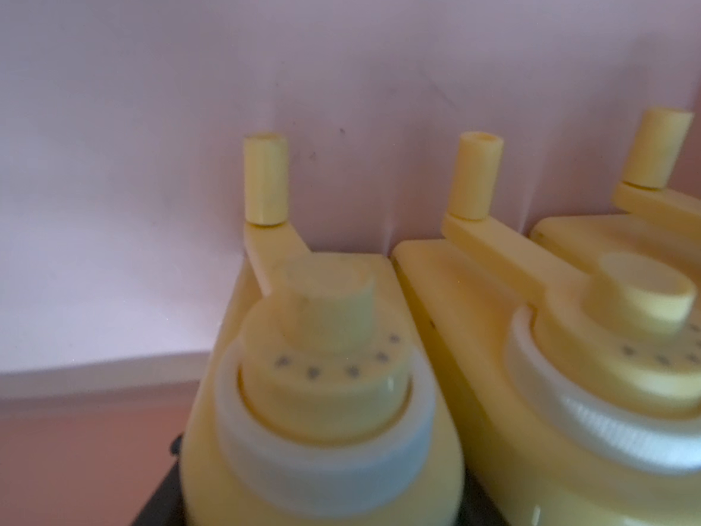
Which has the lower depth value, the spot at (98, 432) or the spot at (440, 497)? the spot at (440, 497)
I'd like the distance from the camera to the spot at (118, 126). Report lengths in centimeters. 9.8 centimetres
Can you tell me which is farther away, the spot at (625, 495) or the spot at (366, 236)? the spot at (366, 236)
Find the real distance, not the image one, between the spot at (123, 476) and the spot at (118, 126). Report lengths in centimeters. 10.2 centimetres
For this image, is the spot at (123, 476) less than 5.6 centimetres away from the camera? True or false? false
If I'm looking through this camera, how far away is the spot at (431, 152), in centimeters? 12.0 centimetres
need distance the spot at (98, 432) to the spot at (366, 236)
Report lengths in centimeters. 11.0 centimetres
